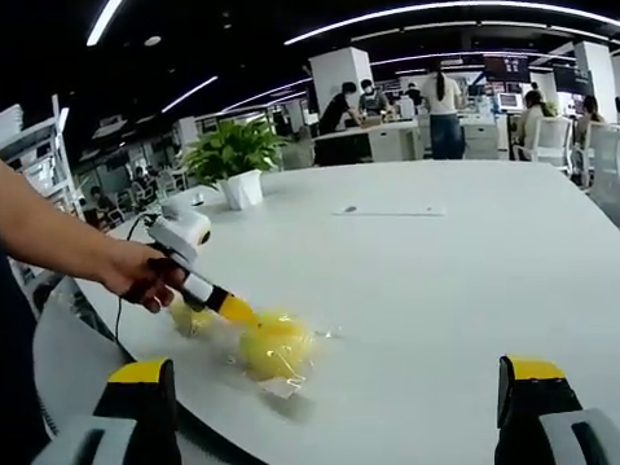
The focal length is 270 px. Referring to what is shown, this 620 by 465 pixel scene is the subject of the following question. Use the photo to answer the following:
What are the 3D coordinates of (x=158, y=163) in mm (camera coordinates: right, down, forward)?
(-3638, -1649, 5671)

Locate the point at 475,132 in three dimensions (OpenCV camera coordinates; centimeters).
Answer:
(178.8, -113.0, 246.2)

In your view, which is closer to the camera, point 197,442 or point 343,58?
point 197,442

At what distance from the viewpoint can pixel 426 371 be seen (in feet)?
0.777

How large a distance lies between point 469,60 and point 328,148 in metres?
3.902

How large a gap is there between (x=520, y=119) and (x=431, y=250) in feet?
7.947

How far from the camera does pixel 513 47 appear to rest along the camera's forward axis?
341.0cm

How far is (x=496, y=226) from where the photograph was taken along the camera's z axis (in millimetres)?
471

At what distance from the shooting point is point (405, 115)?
4.475m

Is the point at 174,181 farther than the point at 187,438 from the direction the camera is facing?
Yes

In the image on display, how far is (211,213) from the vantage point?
1.094 m

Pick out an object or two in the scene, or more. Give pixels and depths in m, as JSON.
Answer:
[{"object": "potted plant", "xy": [236, 158], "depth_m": 0.897}]

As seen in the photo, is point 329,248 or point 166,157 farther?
point 166,157

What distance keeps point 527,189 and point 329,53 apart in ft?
16.971

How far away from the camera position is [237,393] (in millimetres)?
265

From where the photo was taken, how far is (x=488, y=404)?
17.4 centimetres

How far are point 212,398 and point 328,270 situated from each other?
0.289 metres

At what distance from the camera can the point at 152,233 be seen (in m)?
0.304
